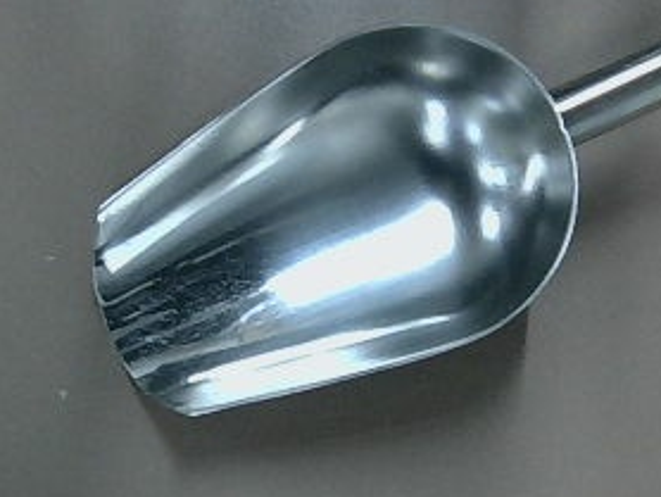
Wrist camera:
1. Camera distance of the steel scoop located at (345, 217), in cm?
33.9cm
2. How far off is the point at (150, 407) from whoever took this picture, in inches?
13.4in
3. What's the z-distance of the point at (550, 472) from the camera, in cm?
35.0cm
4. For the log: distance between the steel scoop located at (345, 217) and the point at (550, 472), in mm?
105mm
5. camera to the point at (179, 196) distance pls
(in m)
0.334m
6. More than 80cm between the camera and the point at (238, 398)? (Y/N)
N
